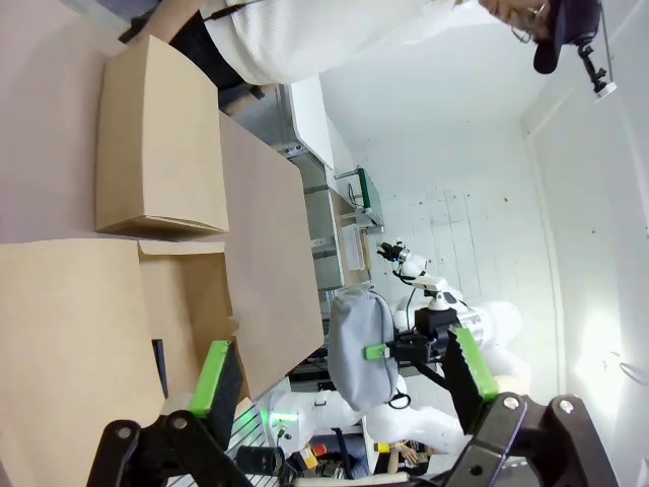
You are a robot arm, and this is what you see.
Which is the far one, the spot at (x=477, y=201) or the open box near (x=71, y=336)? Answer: The spot at (x=477, y=201) is more distant.
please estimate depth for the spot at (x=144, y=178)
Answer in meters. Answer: That's 0.359 m.
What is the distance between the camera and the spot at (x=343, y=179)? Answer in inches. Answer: Roughly 86.4 in.
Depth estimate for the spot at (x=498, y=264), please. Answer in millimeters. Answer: 3074 mm.
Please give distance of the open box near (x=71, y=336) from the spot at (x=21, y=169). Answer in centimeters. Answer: It's about 18.9 cm.
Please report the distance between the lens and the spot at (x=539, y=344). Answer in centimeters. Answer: The depth is 285.8 cm.
